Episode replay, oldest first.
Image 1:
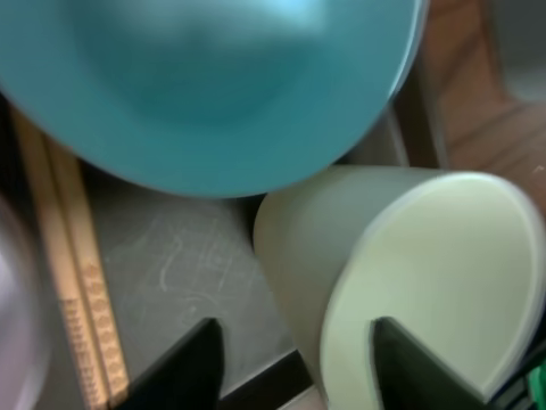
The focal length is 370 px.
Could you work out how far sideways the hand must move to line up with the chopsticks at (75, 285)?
left: 8.2cm

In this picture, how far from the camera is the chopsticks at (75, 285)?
13.9cm

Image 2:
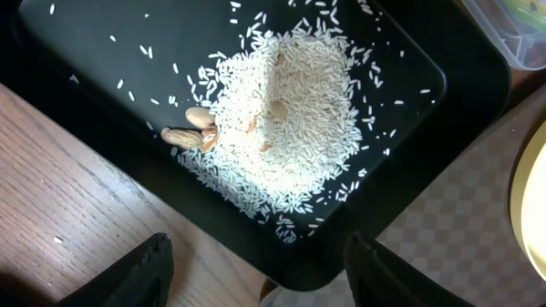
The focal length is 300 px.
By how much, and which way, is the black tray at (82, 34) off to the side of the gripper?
left: 11.0cm

